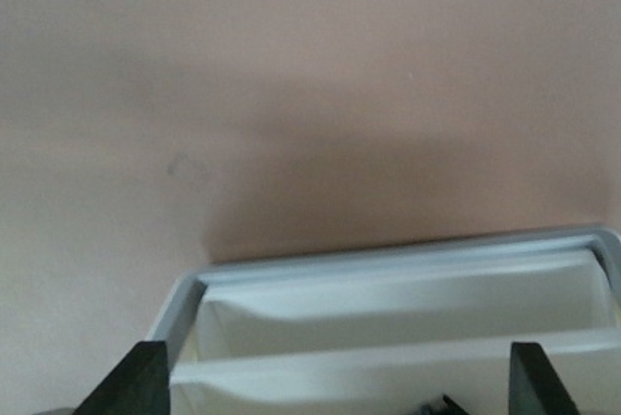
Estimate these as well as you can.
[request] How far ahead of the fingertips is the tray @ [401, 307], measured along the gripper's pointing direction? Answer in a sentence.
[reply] The remaining forward travel before the fingers are even with the tray @ [401, 307] is 20.8 cm.
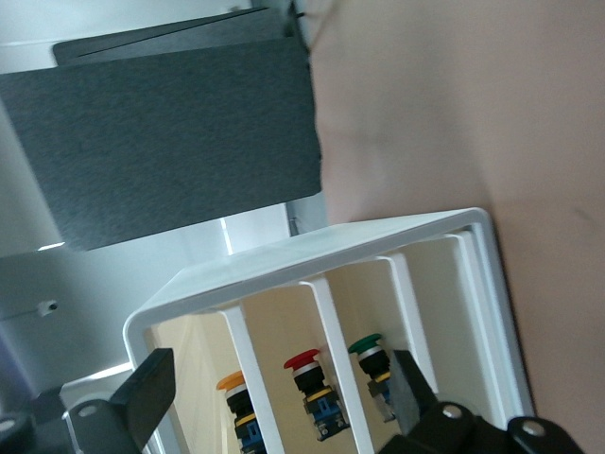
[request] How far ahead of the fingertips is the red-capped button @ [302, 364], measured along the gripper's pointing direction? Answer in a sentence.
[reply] The remaining forward travel before the fingers are even with the red-capped button @ [302, 364] is 18.4 cm.
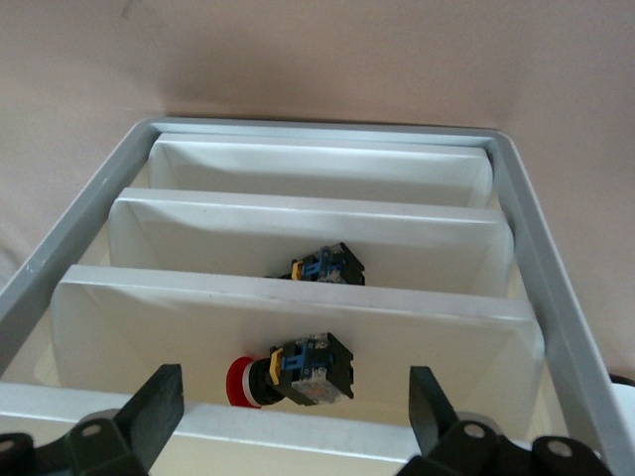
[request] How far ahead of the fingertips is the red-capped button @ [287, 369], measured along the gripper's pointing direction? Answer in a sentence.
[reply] The remaining forward travel before the fingers are even with the red-capped button @ [287, 369] is 6.6 cm.
